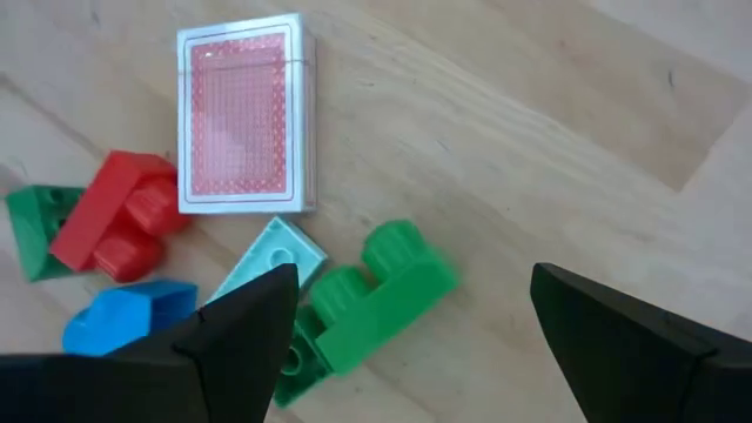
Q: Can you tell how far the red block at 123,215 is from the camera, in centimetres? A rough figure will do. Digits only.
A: 18
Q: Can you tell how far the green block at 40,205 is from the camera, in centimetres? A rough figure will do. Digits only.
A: 19
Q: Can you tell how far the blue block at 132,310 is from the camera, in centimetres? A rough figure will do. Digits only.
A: 18
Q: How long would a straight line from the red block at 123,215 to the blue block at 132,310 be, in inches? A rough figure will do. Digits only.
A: 2
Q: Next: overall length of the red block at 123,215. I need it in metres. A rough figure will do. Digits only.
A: 0.06
